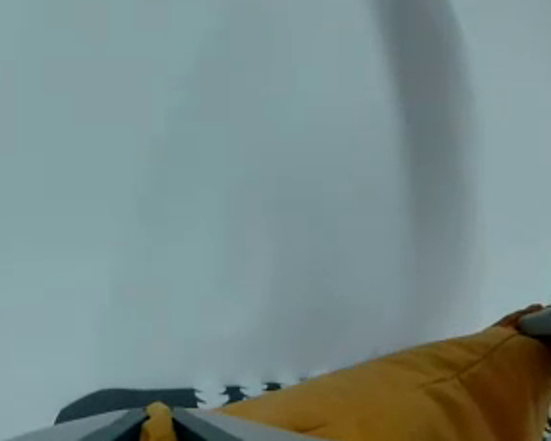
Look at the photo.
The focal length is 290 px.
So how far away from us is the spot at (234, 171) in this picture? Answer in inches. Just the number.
13.9
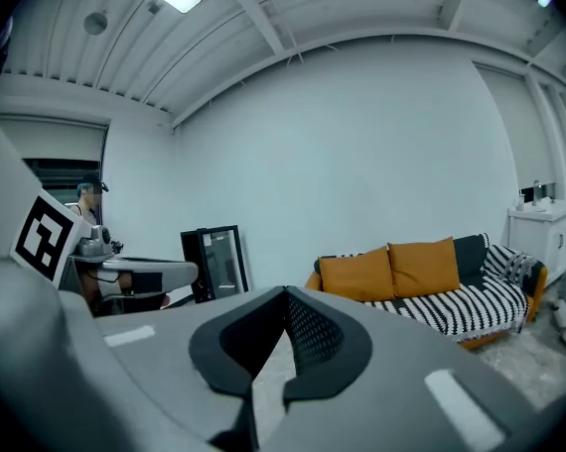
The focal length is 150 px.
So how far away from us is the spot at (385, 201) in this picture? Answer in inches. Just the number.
41.2
